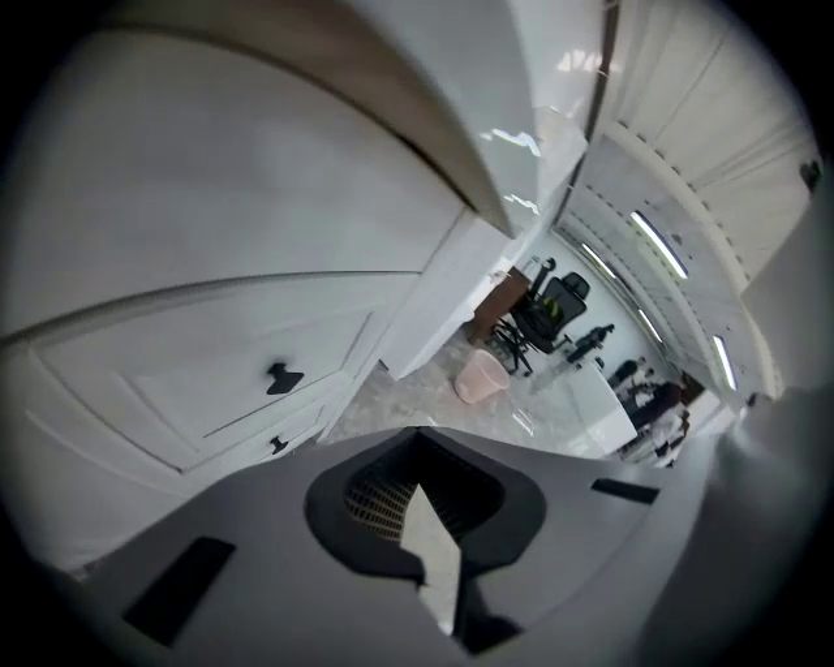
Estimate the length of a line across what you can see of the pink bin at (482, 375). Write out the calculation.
Physical span ≈ 22.2 cm
Opposite edges: (464, 369), (496, 390)
Apparent span = √((496 - 464)² + (390 - 369)²) = 38 px
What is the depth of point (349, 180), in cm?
8.7
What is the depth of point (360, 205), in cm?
10.5
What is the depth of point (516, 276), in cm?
141.1
